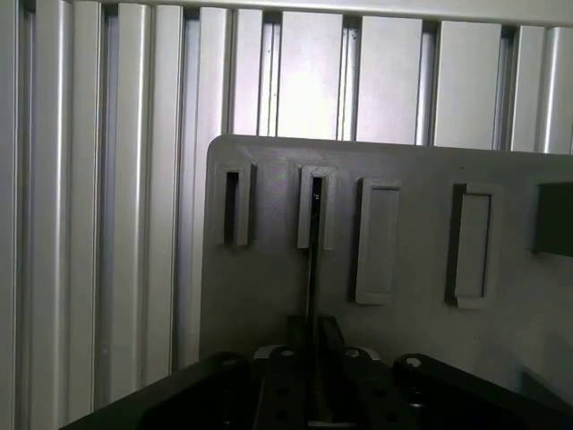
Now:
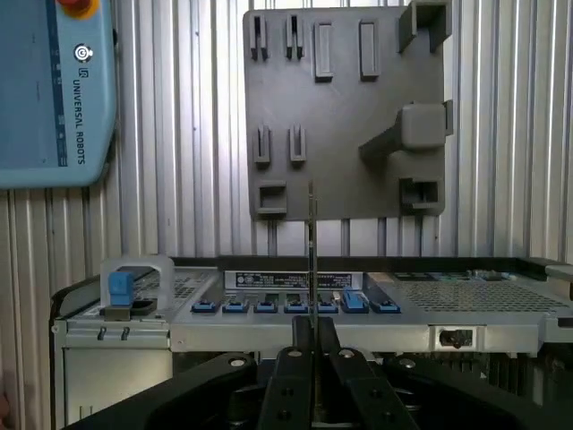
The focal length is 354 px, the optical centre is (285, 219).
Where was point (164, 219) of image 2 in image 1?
out of view
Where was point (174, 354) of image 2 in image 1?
out of view
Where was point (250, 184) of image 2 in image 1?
out of view
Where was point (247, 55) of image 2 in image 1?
[210, 239]
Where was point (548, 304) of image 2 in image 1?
out of view
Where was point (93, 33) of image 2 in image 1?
out of view
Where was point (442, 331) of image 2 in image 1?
out of view
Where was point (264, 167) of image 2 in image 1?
out of view
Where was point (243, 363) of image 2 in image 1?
on the gripper
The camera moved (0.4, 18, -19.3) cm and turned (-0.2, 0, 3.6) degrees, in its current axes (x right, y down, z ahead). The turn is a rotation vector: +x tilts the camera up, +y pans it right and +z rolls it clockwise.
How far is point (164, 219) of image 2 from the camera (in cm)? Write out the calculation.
Match in image 1: out of view, so can't triangulate
Depth ≈ 37.5 cm
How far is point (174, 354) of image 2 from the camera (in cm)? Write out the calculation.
Match in image 1: out of view, so can't triangulate
Depth ≈ 21.6 cm
